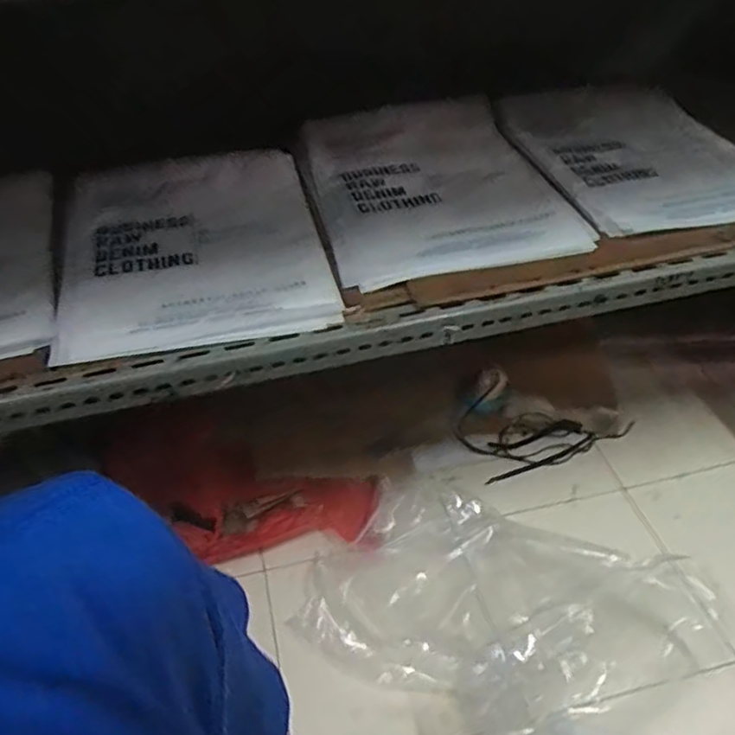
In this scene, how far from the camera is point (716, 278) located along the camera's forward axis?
2.750 feet

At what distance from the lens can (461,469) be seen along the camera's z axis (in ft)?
3.681

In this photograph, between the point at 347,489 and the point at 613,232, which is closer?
the point at 613,232

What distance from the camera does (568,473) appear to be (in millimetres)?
1129

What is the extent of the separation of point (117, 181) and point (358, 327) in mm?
419

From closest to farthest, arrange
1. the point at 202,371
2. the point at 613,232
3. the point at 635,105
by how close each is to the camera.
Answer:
1. the point at 202,371
2. the point at 613,232
3. the point at 635,105

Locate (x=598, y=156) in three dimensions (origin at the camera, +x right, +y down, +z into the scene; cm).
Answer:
(34.6, -31.5, 101.4)

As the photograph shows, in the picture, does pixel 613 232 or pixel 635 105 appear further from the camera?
pixel 635 105

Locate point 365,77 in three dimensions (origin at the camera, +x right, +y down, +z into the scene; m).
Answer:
(-0.003, -0.412, 0.961)

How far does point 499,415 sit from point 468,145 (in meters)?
0.454

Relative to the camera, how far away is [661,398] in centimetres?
123.8

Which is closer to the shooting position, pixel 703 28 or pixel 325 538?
pixel 325 538

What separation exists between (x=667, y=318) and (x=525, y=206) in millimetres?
634

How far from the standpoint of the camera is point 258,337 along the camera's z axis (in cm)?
74.2

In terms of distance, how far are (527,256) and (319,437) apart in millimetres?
508

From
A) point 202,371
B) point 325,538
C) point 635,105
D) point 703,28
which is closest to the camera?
point 202,371

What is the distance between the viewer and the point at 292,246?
866mm

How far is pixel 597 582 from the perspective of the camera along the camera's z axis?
2.929 feet

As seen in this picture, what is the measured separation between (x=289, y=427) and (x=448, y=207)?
46.8 centimetres

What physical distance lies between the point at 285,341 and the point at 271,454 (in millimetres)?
468

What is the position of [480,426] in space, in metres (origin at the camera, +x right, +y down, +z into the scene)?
(0.193, 0.102, 1.161)

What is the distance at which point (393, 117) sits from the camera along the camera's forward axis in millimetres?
1047

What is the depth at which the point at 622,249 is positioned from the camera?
0.837 m
